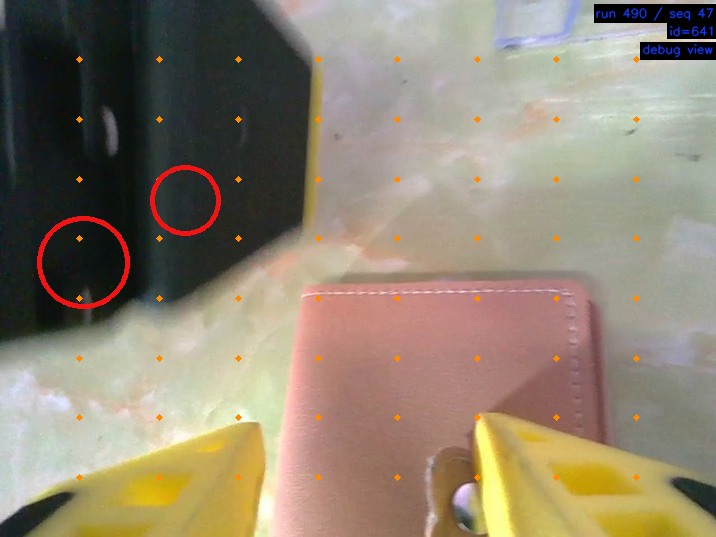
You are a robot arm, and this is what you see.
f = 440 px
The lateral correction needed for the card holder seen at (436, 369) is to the right.
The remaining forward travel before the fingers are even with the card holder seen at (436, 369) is 2 cm.
